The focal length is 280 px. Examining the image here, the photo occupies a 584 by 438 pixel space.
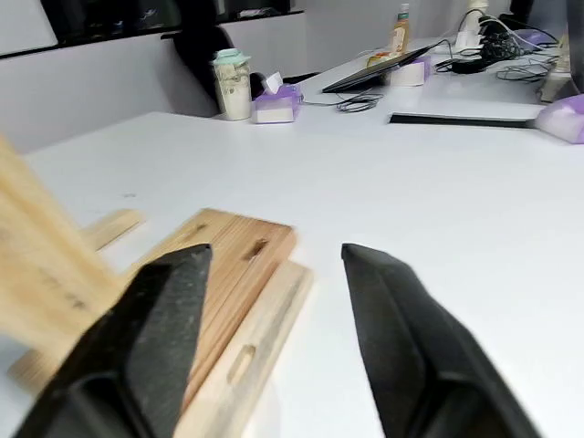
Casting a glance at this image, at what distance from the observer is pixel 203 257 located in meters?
0.094

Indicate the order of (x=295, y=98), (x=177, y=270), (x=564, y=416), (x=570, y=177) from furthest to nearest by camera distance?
(x=295, y=98) → (x=570, y=177) → (x=564, y=416) → (x=177, y=270)

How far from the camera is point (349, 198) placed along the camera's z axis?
1.257 ft

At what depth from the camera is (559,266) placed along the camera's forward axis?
0.835 feet

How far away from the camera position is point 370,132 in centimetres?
57.4

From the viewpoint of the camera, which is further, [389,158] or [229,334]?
[389,158]

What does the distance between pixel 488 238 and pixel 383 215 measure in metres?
0.109

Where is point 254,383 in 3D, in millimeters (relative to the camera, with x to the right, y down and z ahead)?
(-20, 102, 191)

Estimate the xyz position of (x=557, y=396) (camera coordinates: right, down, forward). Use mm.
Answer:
(176, 103, 173)

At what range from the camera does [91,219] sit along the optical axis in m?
0.405

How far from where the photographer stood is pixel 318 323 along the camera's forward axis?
23.4cm

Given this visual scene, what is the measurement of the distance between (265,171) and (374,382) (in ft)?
1.433

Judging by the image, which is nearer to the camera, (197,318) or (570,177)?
(197,318)

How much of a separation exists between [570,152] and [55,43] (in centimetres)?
164.8

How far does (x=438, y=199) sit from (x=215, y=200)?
1.013 ft

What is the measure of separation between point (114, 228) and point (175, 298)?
34.3cm

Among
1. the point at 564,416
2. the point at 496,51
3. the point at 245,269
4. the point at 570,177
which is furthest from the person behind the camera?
the point at 496,51

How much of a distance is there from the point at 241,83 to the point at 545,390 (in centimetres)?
75.4

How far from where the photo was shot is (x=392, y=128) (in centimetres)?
58.1

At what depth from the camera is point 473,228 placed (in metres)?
0.309

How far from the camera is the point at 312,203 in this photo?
1.261 ft

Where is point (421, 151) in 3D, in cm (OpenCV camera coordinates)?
(24.0, -14.7, 48.1)

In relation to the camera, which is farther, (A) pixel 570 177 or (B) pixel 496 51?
(B) pixel 496 51
